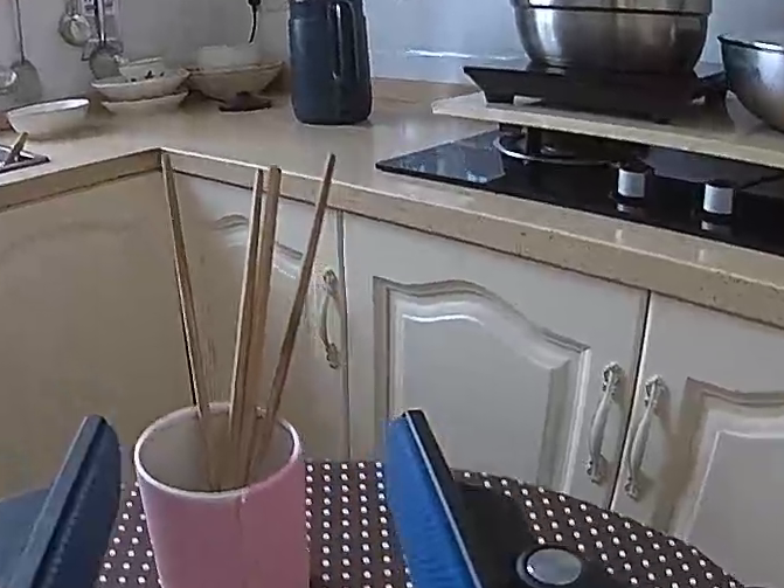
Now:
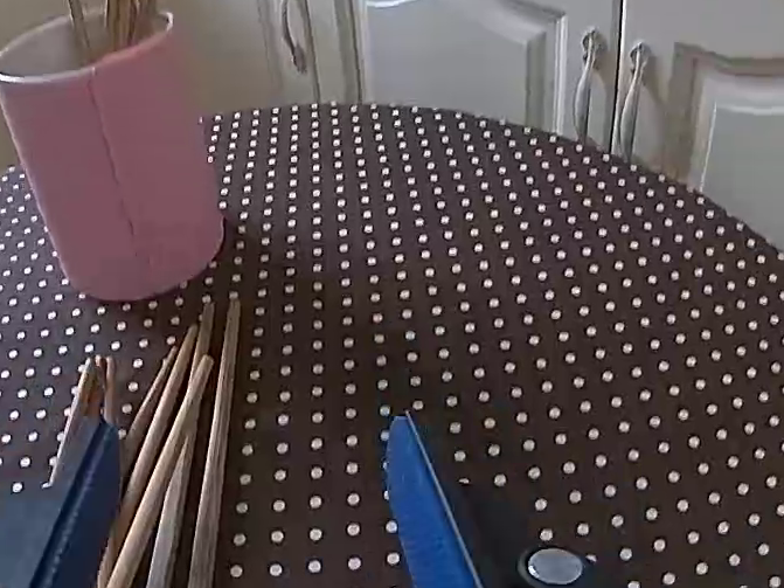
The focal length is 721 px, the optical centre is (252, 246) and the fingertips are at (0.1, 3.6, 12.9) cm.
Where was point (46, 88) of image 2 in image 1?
[195, 511]
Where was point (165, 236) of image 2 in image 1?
out of view
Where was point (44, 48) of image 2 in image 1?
[174, 436]
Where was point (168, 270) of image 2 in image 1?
out of view
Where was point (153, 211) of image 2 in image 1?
out of view
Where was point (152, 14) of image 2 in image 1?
[274, 422]
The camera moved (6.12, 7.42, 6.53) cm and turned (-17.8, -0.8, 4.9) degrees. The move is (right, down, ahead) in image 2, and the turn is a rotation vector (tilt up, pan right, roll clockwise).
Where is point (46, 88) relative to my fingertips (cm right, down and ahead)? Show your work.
In image 1: (195, 511)
Lens distortion: too large to triangulate
Estimated depth ≈ 25.1 cm
Right of the camera ≈ -7.5 cm
Down from the camera ≈ -5.8 cm
Offset = (right, down, depth) - fingertips = (-7.5, -5.8, 25.1) - (0.1, 3.6, 12.9) = (-7.6, -9.4, 12.2) cm
Would closing now pinch that exact spot? no
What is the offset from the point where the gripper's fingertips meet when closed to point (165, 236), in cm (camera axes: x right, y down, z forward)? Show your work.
In image 1: out of view, so can't triangulate
Estimated depth ≈ 29.7 cm
Right of the camera = (x - centre x) · depth / focal length = (165 - 252) · 29.7 / 721 = -3.6 cm
Down from the camera = (y - centre y) · depth / focal length = (236 - 246) · 29.7 / 721 = -0.4 cm
Offset = (right, down, depth) - fingertips = (-3.6, -0.4, 29.7) - (0.1, 3.6, 12.9) = (-3.7, -4.0, 16.8) cm
Would closing now pinch that exact spot? no
